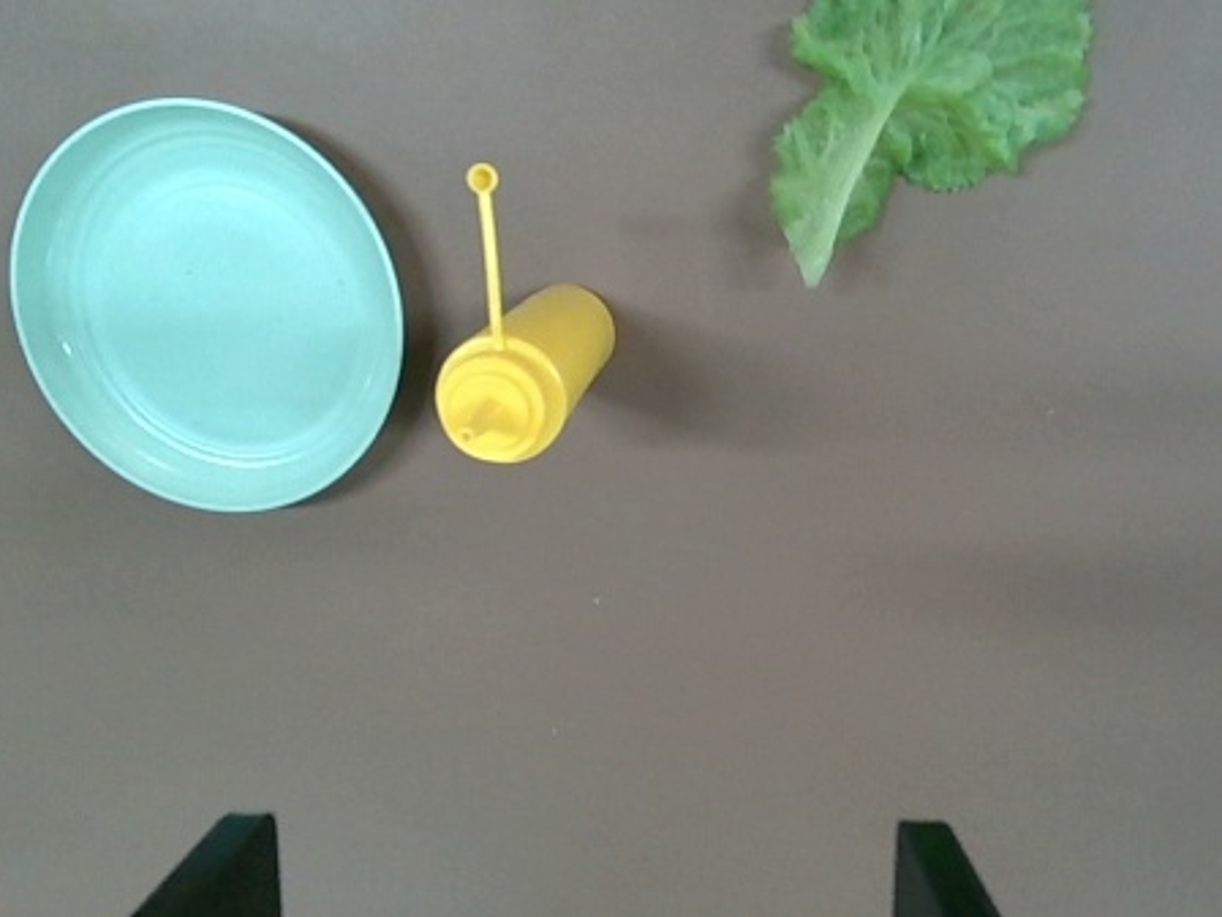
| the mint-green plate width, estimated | 0.20 metres. |
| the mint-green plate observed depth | 0.52 metres. |
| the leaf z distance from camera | 0.44 metres. |
